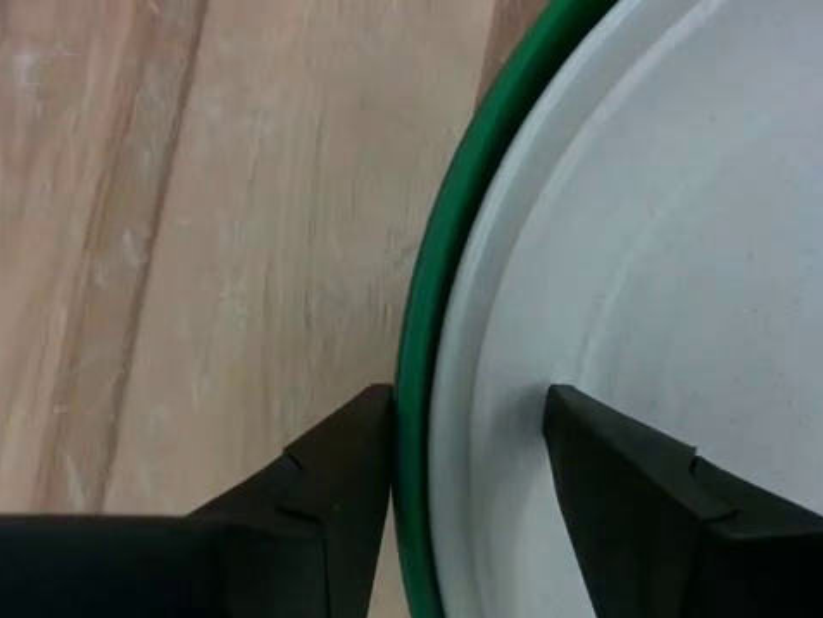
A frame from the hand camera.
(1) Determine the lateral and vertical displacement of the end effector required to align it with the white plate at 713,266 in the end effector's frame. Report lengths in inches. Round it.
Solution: Right by 2 inches, then up by 1 inch.
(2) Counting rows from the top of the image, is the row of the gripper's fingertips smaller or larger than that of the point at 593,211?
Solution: The row number is larger for the gripper's fingertips.
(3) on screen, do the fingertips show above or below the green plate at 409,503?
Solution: In the image, the fingertips are above the green plate at 409,503.
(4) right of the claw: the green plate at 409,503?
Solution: Nope.
